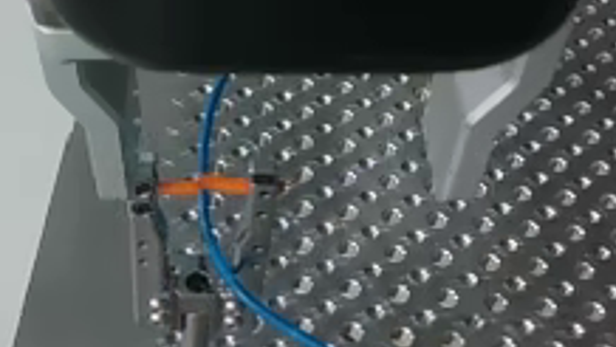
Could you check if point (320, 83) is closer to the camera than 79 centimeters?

Yes

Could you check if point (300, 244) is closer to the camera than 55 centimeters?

Yes

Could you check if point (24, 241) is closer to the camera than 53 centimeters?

Yes

